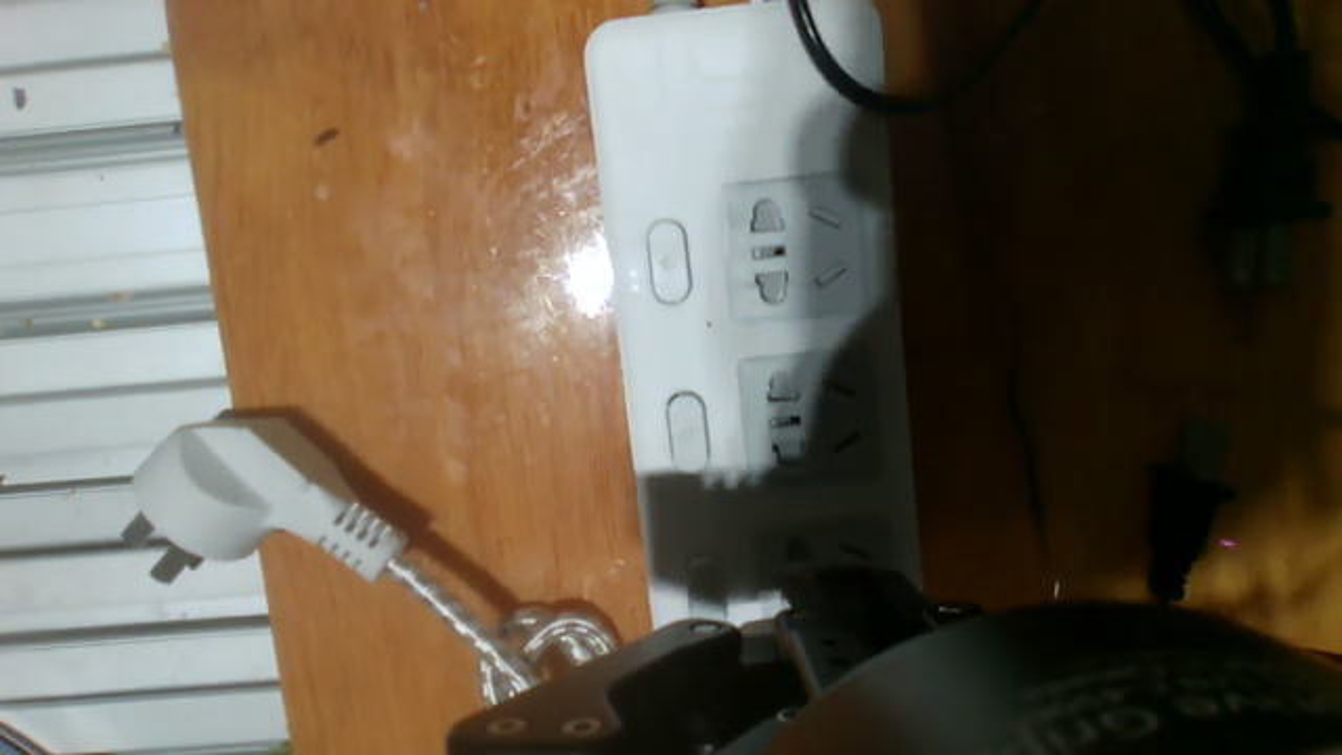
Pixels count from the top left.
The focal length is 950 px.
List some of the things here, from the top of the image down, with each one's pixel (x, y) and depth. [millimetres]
- black cable: [829, 68]; 215 mm
- black power plug: [1269, 185]; 235 mm
- white power strip: [747, 208]; 223 mm
- black cable: [1020, 424]; 262 mm
- white power plug: [221, 489]; 238 mm

